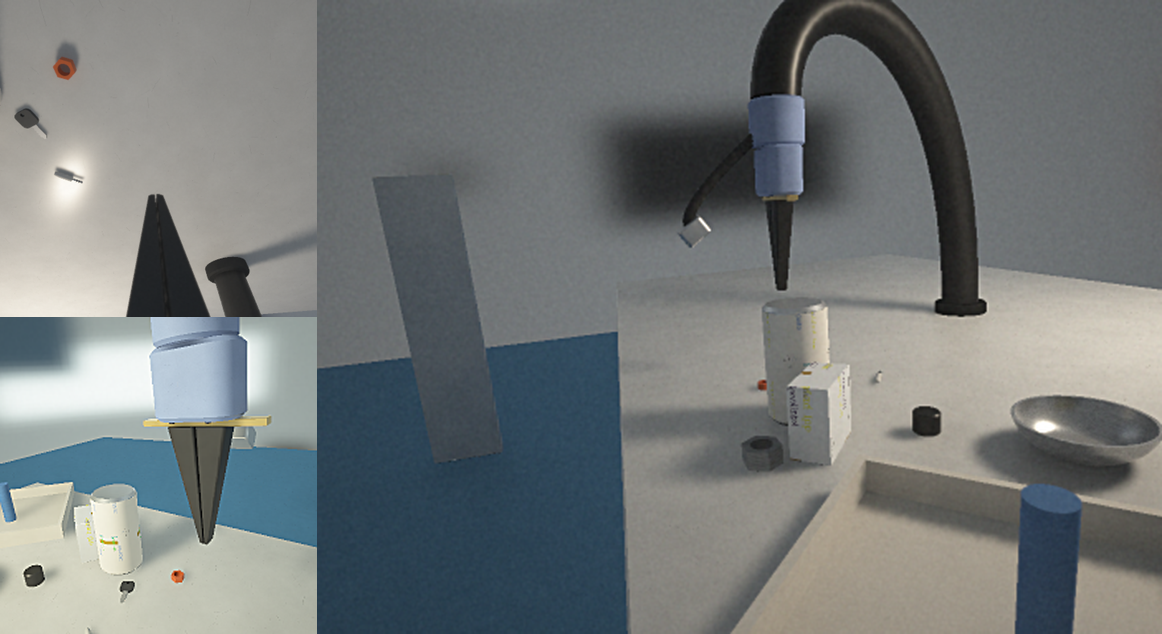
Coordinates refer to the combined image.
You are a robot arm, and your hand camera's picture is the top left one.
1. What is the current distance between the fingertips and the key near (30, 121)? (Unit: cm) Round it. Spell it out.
sixteen centimetres
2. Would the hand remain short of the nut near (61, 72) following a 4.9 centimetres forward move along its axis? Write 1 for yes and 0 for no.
1
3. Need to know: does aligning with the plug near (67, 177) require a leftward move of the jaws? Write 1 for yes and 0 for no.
1
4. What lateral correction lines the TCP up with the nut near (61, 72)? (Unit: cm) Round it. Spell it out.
eight centimetres to the left
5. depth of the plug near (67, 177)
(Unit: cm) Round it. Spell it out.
twenty-five centimetres
